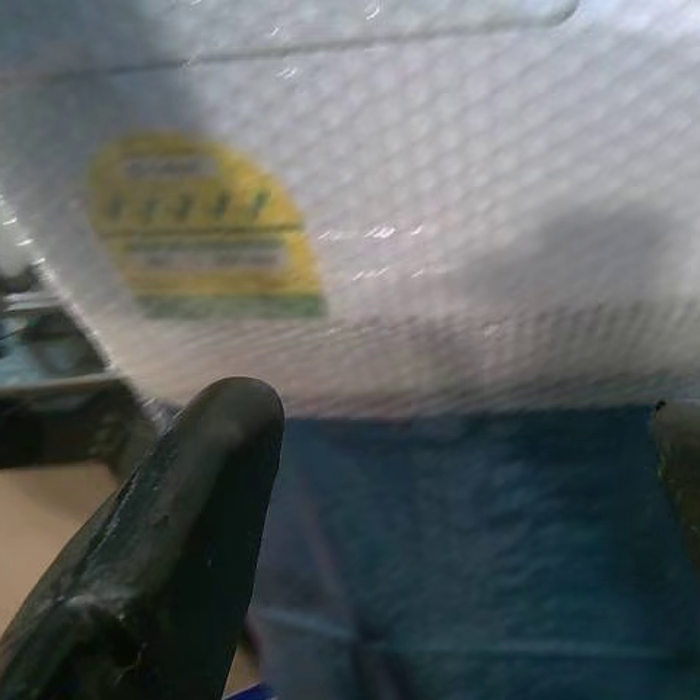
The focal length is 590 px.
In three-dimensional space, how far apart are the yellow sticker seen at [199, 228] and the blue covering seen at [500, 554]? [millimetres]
about 241 millimetres

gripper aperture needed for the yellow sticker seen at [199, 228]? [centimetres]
about 7.8 centimetres

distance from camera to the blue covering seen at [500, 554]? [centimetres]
about 33.7 centimetres

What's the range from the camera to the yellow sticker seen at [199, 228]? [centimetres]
about 21.1 centimetres

